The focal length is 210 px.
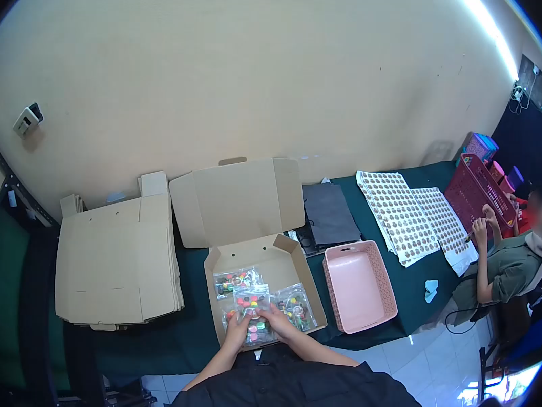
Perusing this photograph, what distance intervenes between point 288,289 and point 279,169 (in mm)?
438

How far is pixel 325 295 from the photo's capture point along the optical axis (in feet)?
2.21

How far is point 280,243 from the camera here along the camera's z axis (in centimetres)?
76.1

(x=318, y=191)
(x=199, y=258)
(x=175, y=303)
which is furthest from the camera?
(x=318, y=191)

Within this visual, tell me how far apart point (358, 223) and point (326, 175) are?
28.3cm

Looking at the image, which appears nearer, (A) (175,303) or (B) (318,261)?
(A) (175,303)

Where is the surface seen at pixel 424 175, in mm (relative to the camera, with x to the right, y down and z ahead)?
(1031, -190, 1109)

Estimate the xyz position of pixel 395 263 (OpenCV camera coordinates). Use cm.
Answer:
(52.2, 24.4, 72.5)

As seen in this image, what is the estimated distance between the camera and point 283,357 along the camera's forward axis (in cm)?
41.6

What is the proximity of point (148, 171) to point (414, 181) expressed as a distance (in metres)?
1.40

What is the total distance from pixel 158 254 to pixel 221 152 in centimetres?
41.6

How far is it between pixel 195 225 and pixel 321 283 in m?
0.51

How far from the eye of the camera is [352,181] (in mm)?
1005

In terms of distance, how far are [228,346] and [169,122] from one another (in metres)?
0.73

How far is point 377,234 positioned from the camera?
2.660 ft

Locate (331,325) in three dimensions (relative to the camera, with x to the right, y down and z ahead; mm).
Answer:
(214, 421, 606)

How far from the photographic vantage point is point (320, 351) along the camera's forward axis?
0.39m

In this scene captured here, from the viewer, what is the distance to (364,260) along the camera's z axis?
2.503ft

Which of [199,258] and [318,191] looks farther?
[318,191]

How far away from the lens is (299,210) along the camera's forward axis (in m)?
0.80

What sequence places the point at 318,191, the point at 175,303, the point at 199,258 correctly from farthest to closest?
the point at 318,191, the point at 199,258, the point at 175,303

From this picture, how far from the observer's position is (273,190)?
80.1 centimetres
